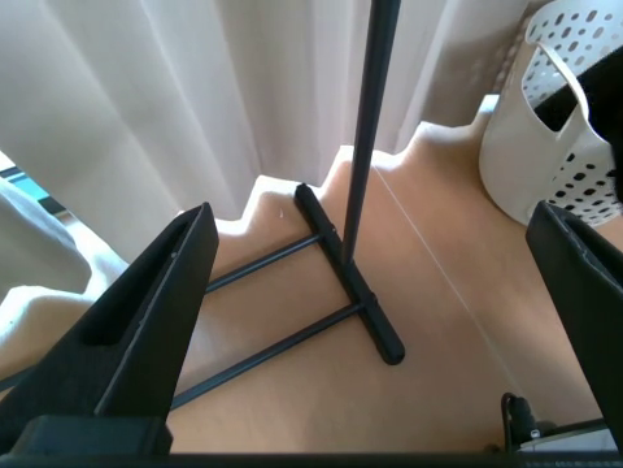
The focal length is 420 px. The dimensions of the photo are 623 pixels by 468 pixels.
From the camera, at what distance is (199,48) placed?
0.54 meters

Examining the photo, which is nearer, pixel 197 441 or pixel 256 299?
pixel 197 441

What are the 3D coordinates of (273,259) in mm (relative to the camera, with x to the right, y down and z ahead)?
(-75, 50, 849)

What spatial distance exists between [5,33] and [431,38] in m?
0.56

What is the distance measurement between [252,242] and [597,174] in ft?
2.07

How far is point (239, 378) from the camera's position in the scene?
76.0cm

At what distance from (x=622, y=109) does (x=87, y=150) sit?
2.399 ft

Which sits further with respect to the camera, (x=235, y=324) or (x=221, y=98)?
(x=235, y=324)

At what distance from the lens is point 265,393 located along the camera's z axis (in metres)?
0.75

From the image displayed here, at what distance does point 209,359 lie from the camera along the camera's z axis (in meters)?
0.78

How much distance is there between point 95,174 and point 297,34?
34.2cm

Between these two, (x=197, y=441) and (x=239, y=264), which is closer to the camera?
(x=197, y=441)

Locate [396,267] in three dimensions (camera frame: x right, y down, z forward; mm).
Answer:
(172, 67, 848)

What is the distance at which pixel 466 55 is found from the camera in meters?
0.80

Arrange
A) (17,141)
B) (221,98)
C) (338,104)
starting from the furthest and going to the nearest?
1. (338,104)
2. (221,98)
3. (17,141)

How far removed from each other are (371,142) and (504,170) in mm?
474

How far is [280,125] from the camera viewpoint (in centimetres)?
74.0

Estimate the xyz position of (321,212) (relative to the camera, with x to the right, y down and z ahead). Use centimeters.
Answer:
(2.1, -4.4, 87.7)

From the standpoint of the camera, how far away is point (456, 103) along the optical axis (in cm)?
91.3

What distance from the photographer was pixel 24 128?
49.4cm

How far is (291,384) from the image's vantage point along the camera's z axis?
29.67 inches

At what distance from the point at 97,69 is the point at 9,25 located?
104 mm

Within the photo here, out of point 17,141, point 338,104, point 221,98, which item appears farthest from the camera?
point 338,104
